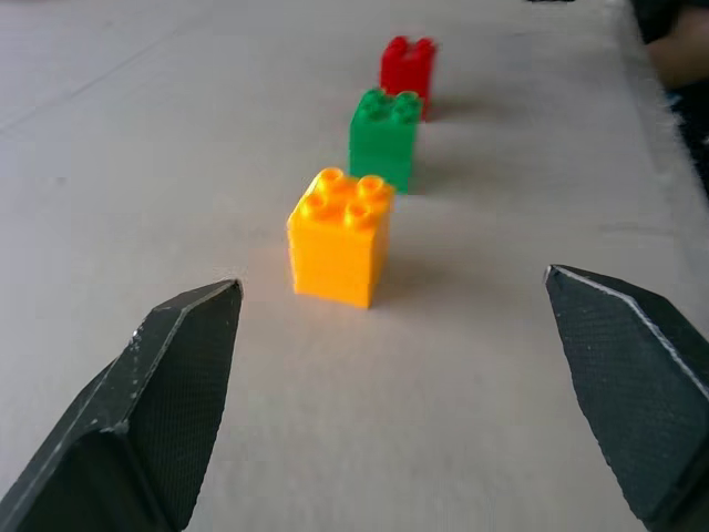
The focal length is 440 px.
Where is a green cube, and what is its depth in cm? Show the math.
Pixel: (384, 121)
Edges: (350, 133), (415, 143)
Apparent span = sqrt((415 - 350)^2 + (143 - 133)^2) = 66 px
Physical span: about 3.1 cm
Depth = focal length * physical span / apparent span = 440 * 3.1 / 66 = 20.7 cm
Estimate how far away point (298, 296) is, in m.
0.168
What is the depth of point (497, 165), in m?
0.235
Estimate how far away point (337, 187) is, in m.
0.158
